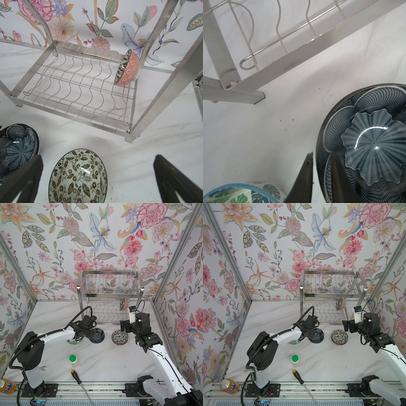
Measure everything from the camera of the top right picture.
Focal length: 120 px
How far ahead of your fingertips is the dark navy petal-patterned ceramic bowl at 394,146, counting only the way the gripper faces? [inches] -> 1.1 inches.
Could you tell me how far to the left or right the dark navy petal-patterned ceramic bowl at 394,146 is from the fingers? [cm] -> Right 7.7 centimetres.
